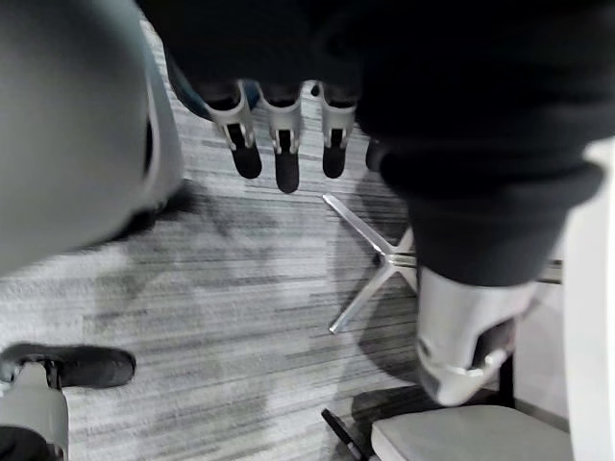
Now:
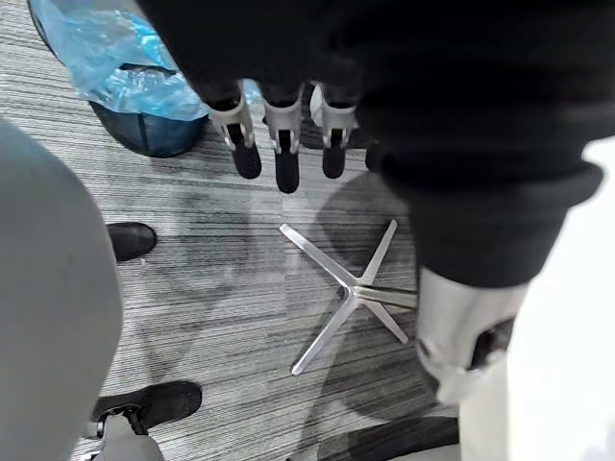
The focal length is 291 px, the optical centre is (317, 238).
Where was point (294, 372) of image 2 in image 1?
[333, 330]
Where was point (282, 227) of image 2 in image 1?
[325, 195]
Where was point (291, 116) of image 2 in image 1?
on the gripper
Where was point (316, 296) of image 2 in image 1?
[353, 263]
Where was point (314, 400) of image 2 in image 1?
[349, 357]
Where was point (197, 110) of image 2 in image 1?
hidden
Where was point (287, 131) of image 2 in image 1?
on the gripper
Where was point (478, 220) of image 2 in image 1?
on the gripper
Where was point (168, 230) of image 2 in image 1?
[226, 192]
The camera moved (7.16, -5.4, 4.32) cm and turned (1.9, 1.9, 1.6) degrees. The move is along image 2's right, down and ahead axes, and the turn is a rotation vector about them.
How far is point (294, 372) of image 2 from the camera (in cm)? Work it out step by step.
Match in image 1: (333, 330)
Lens distortion: small
Corrected for the turn = (333, 330) rotated by (-1.9, -1.9, -1.6) degrees = (326, 340)
Disparity in x = 326 - 294 = 32 px
Pixels from centre = 326 - 317 = 9 px
Depth = (focal length * move right - pixels from centre * move ahead) / disparity = (291 * 7.16 - 9 * 4.32) / 32 = (2083.56 - 38.88) / 32 = 2044.68 / 32 = 63.9 cm
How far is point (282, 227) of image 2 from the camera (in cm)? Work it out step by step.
Match in image 1: (325, 195)
Lens distortion: small
Corrected for the turn = (325, 195) rotated by (-1.9, -1.9, -1.6) degrees = (314, 205)
Disparity in x = 314 - 282 = 32 px
Pixels from centre = 314 - 317 = -3 px
Depth = (focal length * move right - pixels from centre * move ahead) / disparity = (291 * 7.16 - (-3) * 4.32) / 32 = (2083.56 - (-12.96)) / 32 = 2096.52 / 32 = 65.5 cm
